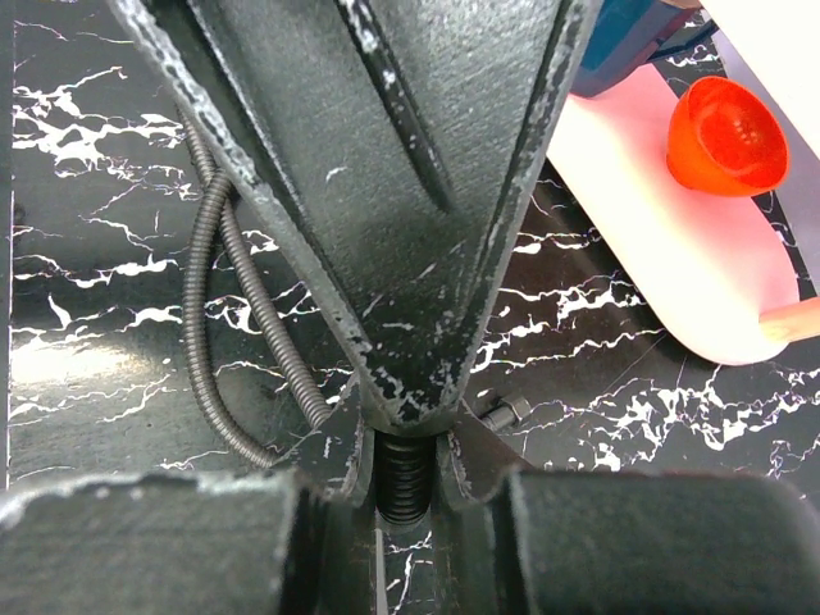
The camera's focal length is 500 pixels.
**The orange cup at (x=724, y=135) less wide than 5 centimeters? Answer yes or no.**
No

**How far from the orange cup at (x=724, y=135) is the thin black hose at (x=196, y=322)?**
It's about 46.4 centimeters.

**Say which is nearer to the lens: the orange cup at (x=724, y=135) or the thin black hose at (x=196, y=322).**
The thin black hose is closest.

